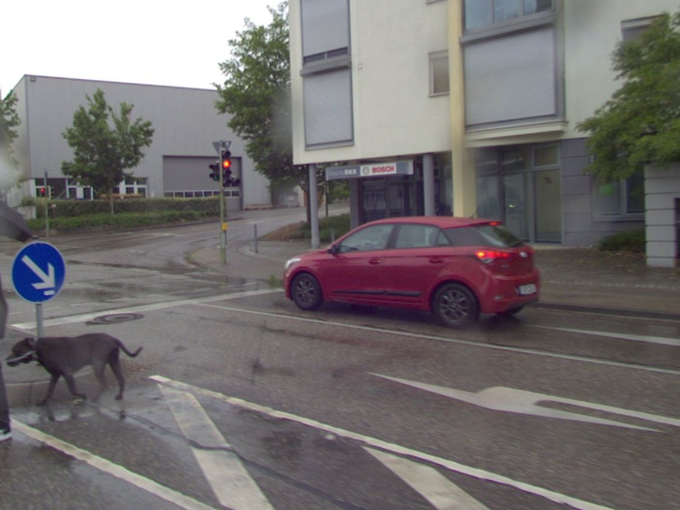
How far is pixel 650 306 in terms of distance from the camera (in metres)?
9.60

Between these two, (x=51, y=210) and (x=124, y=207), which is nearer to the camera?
(x=51, y=210)

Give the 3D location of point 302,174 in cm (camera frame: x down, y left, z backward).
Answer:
(-313, 154, -2407)

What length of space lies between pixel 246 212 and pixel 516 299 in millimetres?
48870

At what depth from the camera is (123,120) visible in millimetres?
39009

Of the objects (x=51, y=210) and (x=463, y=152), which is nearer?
(x=463, y=152)

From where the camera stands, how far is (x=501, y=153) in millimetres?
19278

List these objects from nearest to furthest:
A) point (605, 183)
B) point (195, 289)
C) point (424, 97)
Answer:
point (195, 289)
point (605, 183)
point (424, 97)

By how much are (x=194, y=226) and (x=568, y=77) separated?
2754 cm

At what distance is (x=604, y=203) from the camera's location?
17.2m

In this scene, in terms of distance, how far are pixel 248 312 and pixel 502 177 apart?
12014 millimetres

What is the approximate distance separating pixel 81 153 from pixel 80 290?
27686 mm

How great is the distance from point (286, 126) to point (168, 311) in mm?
17195

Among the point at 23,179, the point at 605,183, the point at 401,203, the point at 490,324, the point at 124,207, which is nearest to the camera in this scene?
the point at 490,324

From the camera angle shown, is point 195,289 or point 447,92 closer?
point 195,289

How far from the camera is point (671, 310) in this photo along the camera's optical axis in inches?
366

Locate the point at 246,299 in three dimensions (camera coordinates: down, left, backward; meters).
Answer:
(0.82, 1.77, -11.32)

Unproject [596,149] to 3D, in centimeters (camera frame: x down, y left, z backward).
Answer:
(-230, -557, -1424)

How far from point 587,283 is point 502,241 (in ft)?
15.0

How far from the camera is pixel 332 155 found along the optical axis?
20.2 meters

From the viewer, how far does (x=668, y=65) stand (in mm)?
13303

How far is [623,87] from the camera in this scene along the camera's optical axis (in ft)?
54.9

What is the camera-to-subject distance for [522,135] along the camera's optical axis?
17.4m
